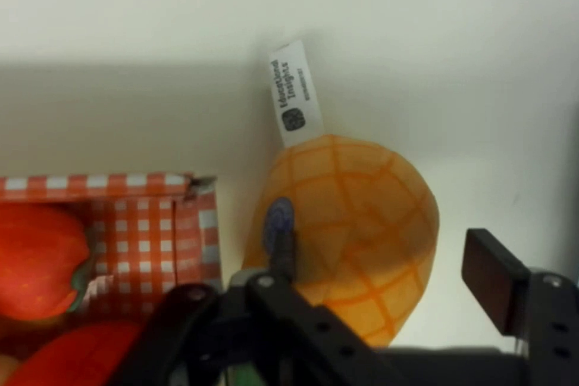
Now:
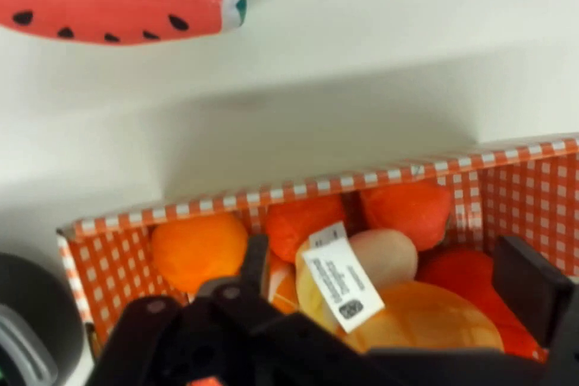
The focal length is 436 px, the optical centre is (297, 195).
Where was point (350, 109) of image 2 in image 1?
[12, 107]
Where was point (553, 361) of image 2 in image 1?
on the gripper
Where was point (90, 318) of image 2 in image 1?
out of view
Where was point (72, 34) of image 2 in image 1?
out of view
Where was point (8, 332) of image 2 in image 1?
out of view
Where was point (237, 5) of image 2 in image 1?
out of view
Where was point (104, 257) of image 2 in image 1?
out of view
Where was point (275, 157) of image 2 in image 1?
out of view
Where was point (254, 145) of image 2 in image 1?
out of view
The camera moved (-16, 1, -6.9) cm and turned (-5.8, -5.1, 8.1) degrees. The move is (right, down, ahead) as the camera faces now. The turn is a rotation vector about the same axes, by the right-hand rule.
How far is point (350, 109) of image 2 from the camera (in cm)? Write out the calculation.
In image 1: (12, 107)
Lens distortion: small
Corrected for the turn = (12, 107) rotated by (5.8, 5.1, -8.1) degrees = (47, 104)
Disparity in x = 47 - 350 = -303 px
Pixels from centre = 47 - 297 = -250 px
Depth = (focal length × move right - pixels from centre × move ahead) / disparity = (436 × (-16) - (-250) × (-6.9)) / (-303) = (-6976 - 1725) / (-303) = -8701 / (-303) = 28.7 cm
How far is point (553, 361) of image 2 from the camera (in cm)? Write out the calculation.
In image 1: it moves with the camera, so can't triangulate
Estimated depth ≈ 8.4 cm
